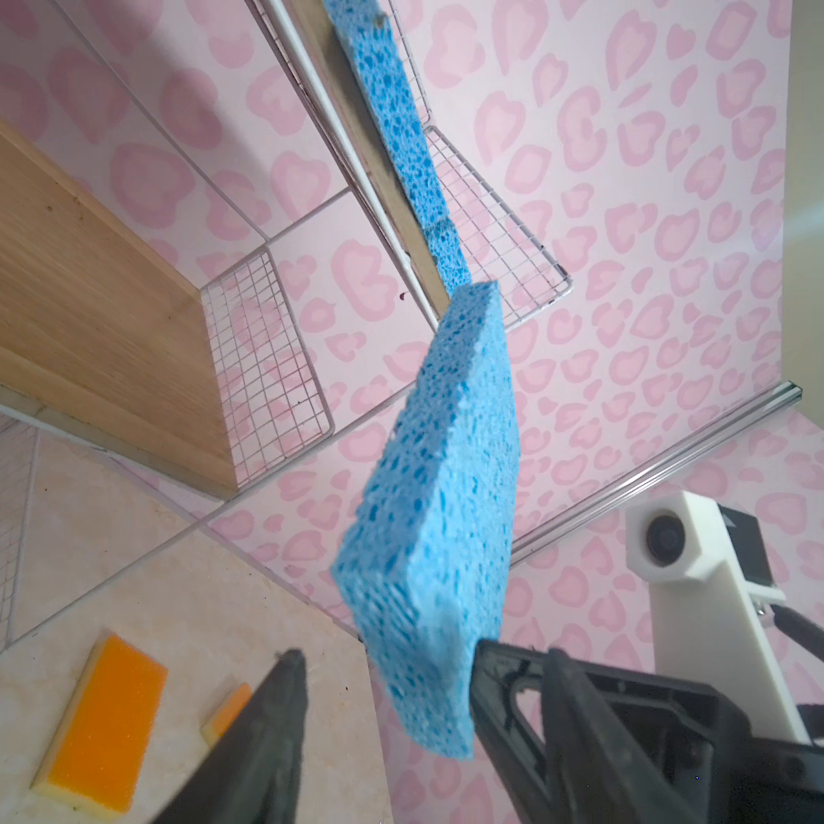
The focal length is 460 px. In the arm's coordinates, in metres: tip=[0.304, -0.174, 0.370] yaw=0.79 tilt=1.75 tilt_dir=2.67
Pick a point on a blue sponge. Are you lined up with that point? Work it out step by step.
Blue sponge: pixel (421, 564)
Where the gripper would land, going straight down: (416, 677)
Offset right in the image ≈ -0.021 m
Offset up in the image ≈ -0.005 m (measured parallel to the ground, though from here the point appears above the landing spot)
Image right, in the arm's axes = (cos(yaw), sin(yaw)) = (cos(0.79), sin(0.79)) = (0.704, 0.710)
Image up, in the arm's axes = (-sin(yaw), cos(yaw)) = (-0.710, 0.704)
Move = offset right * image right + offset up * image up = -0.021 * (0.704, 0.710) + (-0.005) * (-0.710, 0.704) = (-0.011, -0.018) m
Target = tip + move = (0.304, -0.174) + (-0.011, -0.018) = (0.293, -0.192) m
Distance to move = sqrt((-0.011)^2 + (-0.018)^2) = 0.021 m
Lined up (within 0.02 m)? 0.021 >= 0.02, so no
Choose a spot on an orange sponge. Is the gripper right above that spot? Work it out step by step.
Orange sponge: pixel (88, 774)
Where the gripper would land, going straight down: (416, 677)
Offset right in the image ≈ 0.073 m (measured parallel to the ground, though from here the point appears left of the landing spot)
Offset up in the image ≈ 0.233 m (measured parallel to the ground, though from here the point appears below the landing spot)
Image right, in the arm's axes = (cos(yaw), sin(yaw)) = (cos(0.79), sin(0.79)) = (0.704, 0.710)
Image up, in the arm's axes = (-sin(yaw), cos(yaw)) = (-0.710, 0.704)
Move = offset right * image right + offset up * image up = 0.073 * (0.704, 0.710) + 0.233 * (-0.710, 0.704) = (-0.114, 0.216) m
Target = tip + move = (0.304, -0.174) + (-0.114, 0.216) = (0.190, 0.042) m
Distance to move = sqrt((-0.114)^2 + 0.216^2) = 0.244 m
Lined up (within 0.02 m)? 0.244 >= 0.02, so no
